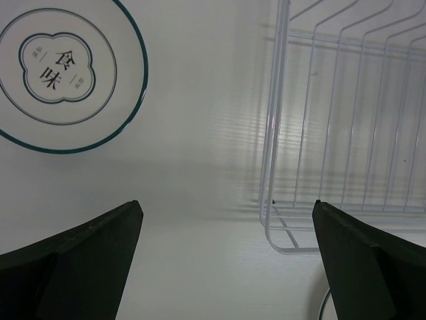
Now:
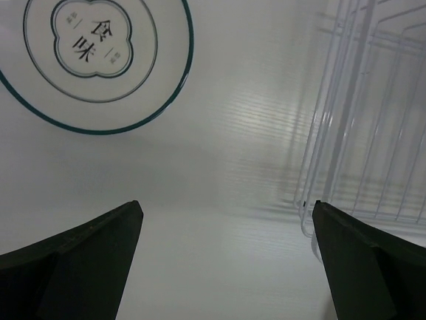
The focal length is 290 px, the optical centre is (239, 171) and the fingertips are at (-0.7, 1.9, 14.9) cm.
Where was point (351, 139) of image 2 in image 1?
[307, 136]
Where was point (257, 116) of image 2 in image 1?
[216, 123]
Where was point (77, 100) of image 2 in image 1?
[48, 124]
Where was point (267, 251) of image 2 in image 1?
[242, 251]
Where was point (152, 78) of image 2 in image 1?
[114, 97]
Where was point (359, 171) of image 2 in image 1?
[320, 166]
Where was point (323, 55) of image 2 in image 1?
[270, 61]
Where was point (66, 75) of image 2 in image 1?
[37, 102]
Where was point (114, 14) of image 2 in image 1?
[75, 45]
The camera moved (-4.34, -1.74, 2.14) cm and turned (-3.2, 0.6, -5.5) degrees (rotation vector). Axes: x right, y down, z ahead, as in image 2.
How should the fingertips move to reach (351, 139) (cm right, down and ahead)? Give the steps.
Match in image 1: (307, 136)
Lens distortion: small
With the camera's turn undone = (307, 136) rotated by (3.2, -0.6, 5.5) degrees = (308, 126)
Disparity in x = 308 - 351 = -43 px
Pixels from centre = 308 - 239 = 69 px
Depth = (focal length × move right - pixels from centre × move ahead) / disparity = (290 × (-4.34) - 69 × 2.14) / (-43) = (-1258.6 - 147.66) / (-43) = -1406.26 / (-43) = 32.7 cm
Right of the camera = (x - centre x) × depth / focal length = (351 - 239) × 32.7 / 290 = 12.6 cm
Down from the camera = (y - centre y) × depth / focal length = (139 - 171) × 32.7 / 290 = -3.6 cm
Offset = (right, down, depth) - fingertips = (12.6, -3.6, 32.7) - (-0.7, 1.9, 14.9) = (13.3, -5.5, 17.8) cm
Is that point where the fingertips would close? no
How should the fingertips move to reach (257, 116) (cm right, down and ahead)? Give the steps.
Match in image 1: (216, 123)
Lens distortion: small
With the camera's turn undone = (216, 123) rotated by (3.2, -0.6, 5.5) degrees = (218, 104)
Disparity in x = 218 - 257 = -39 px
Pixels from centre = 218 - 239 = -21 px
Depth = (focal length × move right - pixels from centre × move ahead) / disparity = (290 × (-4.34) - (-21) × 2.14) / (-39) = (-1258.6 - (-44.94)) / (-39) = -1213.66 / (-39) = 31.1 cm
Right of the camera = (x - centre x) × depth / focal length = (257 - 239) × 31.1 / 290 = 1.9 cm
Down from the camera = (y - centre y) × depth / focal length = (116 - 171) × 31.1 / 290 = -5.9 cm
Offset = (right, down, depth) - fingertips = (1.9, -5.9, 31.1) - (-0.7, 1.9, 14.9) = (2.6, -7.8, 16.2) cm
Is that point where the fingertips would close? no
